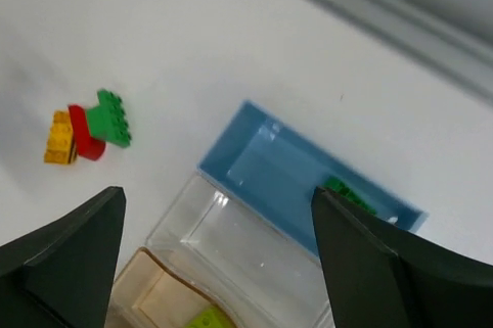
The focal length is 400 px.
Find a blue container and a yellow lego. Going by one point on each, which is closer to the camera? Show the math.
Blue container: at (260, 161), depth ≈ 40.1 cm
Yellow lego: at (61, 149), depth ≈ 45.4 cm
Compare the depths: 40.1 < 45.4
Closer to the camera: blue container
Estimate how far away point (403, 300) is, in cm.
7.6
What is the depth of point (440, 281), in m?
0.064
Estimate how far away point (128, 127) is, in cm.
45.6
